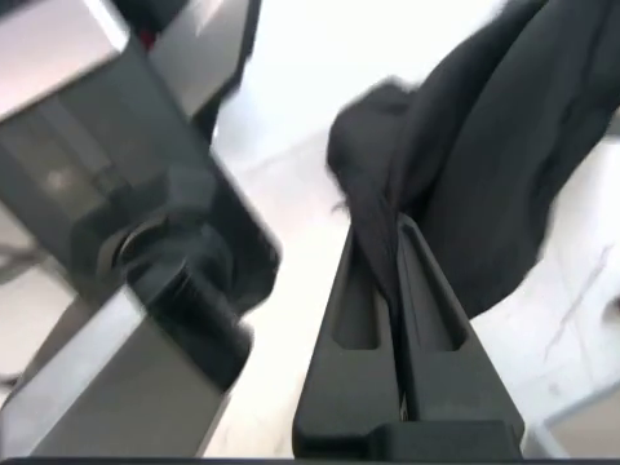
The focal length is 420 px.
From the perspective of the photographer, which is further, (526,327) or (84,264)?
(526,327)

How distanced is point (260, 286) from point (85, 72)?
210 millimetres

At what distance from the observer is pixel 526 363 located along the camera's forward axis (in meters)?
1.029

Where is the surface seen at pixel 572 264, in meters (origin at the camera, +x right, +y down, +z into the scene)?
(0.621, 0.075, 0.931)

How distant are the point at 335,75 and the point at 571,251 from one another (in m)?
0.671

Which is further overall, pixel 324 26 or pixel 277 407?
pixel 277 407

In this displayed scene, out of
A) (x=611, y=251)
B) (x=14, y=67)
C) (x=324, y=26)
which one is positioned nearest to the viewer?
(x=14, y=67)

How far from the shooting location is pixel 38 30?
295mm

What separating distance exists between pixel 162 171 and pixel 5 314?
2.405ft

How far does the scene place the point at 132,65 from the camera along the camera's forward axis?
31.3cm

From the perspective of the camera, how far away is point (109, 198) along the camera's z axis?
32.6 cm

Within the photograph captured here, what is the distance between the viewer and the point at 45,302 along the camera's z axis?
2.823ft

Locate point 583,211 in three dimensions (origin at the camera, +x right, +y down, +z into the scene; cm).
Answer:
(61.4, -4.8, 88.3)

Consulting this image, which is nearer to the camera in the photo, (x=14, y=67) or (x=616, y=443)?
(x=14, y=67)

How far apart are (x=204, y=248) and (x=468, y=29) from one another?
2.228 feet

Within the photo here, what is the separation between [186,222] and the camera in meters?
0.338

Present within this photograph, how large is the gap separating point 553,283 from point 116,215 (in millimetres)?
965

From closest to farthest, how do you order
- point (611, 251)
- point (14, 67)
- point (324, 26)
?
1. point (14, 67)
2. point (324, 26)
3. point (611, 251)

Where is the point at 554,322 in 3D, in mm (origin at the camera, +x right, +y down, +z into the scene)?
(611, 224, 987)

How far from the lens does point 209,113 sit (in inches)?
21.69

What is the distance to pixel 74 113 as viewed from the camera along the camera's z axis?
31.1 centimetres

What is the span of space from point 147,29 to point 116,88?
0.810ft

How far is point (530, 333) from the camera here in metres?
0.997
